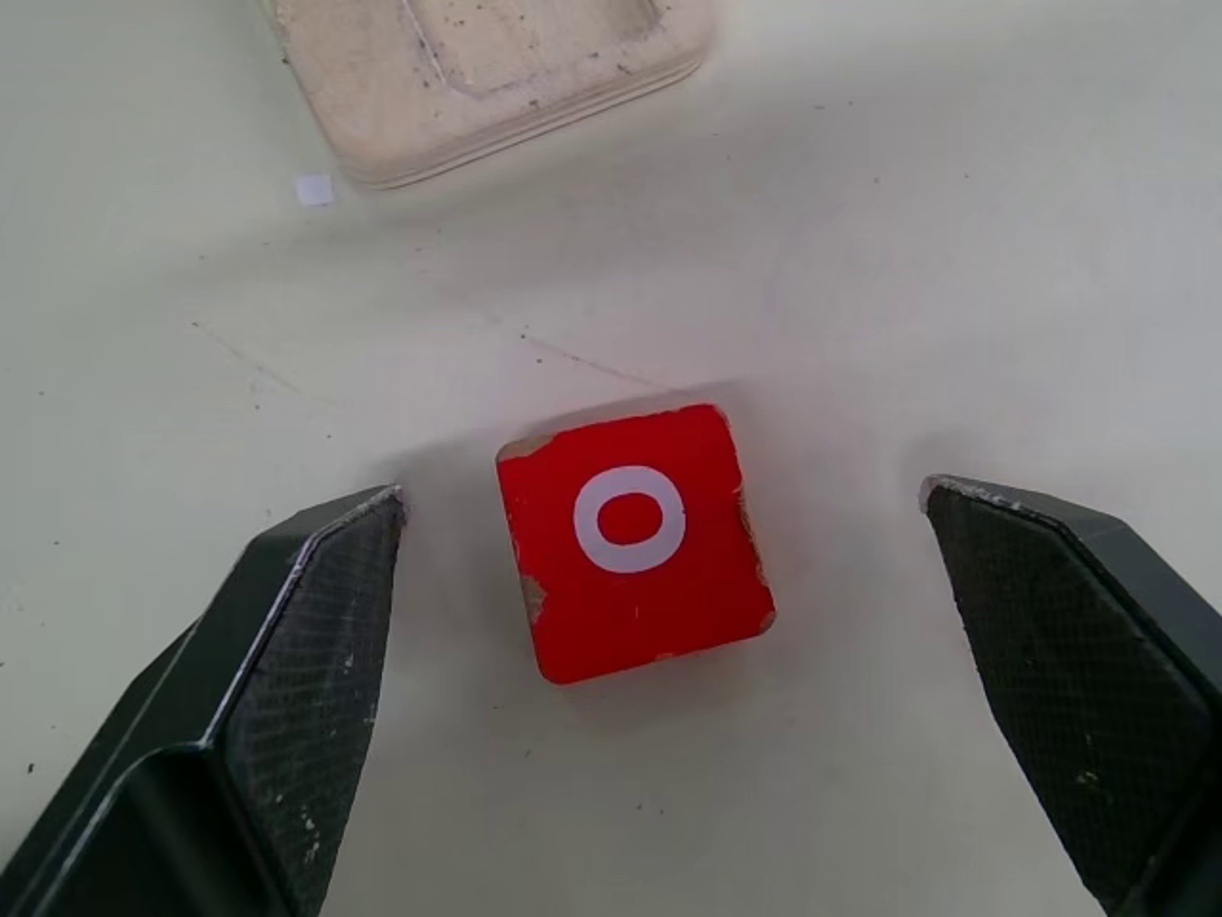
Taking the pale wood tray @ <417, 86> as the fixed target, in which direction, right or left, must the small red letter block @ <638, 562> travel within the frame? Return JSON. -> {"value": "left"}
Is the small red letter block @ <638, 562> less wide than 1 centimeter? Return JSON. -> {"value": false}
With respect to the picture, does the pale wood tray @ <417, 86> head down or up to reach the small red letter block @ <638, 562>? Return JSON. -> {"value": "down"}
